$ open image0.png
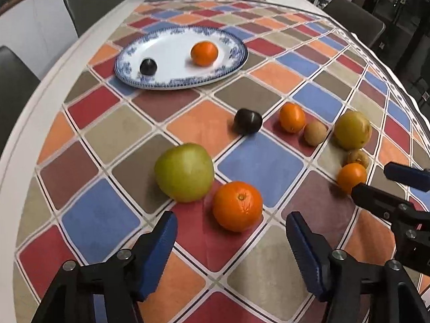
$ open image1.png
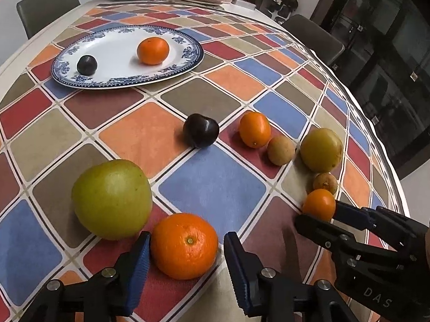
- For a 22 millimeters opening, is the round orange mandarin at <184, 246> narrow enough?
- Nope.
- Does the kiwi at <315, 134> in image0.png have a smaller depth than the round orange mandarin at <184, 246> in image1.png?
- Nope.
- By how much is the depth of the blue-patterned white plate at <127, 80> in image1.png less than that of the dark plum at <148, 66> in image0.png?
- 67 millimeters.
